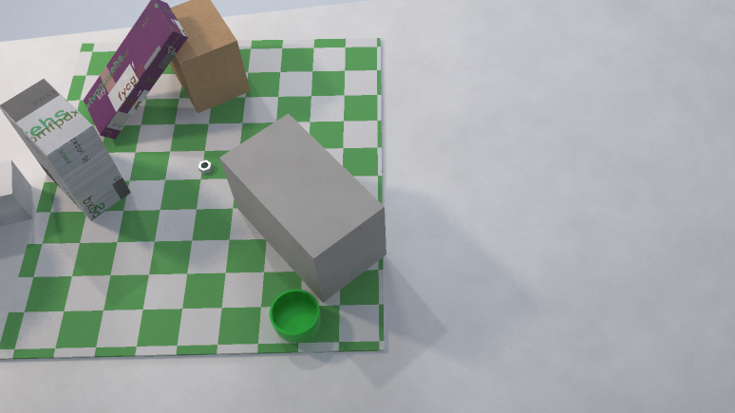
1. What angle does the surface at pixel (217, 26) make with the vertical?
90 deg
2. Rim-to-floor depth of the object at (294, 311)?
0.5in
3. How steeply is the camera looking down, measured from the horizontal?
57 deg
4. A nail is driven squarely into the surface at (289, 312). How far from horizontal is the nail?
90 deg
